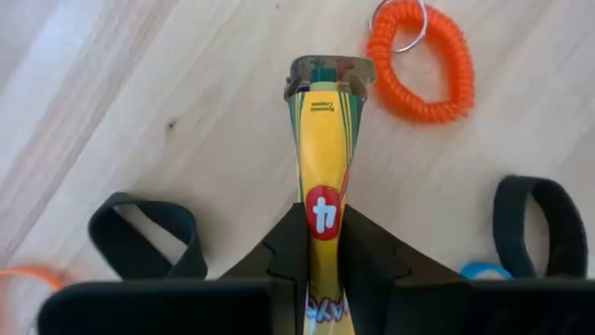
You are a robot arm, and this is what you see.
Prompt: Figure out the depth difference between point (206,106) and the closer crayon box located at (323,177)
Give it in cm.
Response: 5.6

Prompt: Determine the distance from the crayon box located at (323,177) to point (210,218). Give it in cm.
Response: 7.9

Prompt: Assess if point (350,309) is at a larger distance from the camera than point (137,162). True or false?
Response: False

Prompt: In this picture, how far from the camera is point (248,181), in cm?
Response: 14.1

